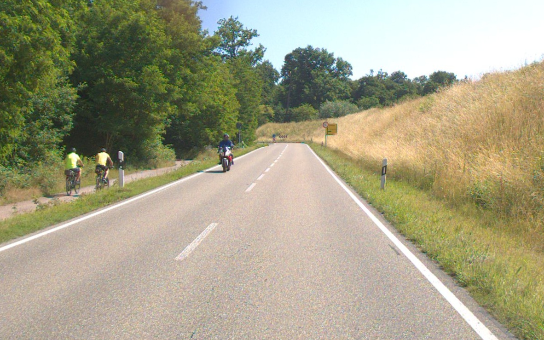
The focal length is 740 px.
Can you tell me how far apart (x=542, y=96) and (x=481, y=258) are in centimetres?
1374

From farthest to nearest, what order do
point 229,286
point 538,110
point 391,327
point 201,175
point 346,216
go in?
point 201,175
point 538,110
point 346,216
point 229,286
point 391,327

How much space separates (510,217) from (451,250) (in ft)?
11.5

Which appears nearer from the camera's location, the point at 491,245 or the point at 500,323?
the point at 500,323

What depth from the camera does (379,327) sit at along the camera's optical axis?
6.08 m

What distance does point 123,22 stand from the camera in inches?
1788

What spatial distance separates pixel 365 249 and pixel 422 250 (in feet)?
2.61

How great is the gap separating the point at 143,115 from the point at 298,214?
3804cm

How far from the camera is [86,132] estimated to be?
49.4 m

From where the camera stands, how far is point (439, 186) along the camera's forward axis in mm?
19141

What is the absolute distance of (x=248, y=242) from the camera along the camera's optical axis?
1088 centimetres

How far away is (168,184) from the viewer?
78.5 feet

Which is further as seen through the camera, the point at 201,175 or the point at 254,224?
the point at 201,175

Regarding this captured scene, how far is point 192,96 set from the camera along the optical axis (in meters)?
51.6

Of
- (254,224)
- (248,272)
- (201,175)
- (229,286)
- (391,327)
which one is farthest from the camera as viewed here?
(201,175)

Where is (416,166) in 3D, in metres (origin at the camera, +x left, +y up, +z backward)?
(-4.75, 0.11, -24.27)

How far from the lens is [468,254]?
877 cm

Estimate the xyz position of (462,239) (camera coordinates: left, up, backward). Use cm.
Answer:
(-252, -88, -975)

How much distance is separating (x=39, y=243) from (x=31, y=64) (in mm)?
11819

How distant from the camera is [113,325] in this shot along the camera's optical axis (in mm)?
6161

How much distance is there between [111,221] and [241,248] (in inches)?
170

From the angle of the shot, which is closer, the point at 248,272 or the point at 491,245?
the point at 248,272

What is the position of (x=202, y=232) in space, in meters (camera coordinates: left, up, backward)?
(1.11, -0.94, -12.01)
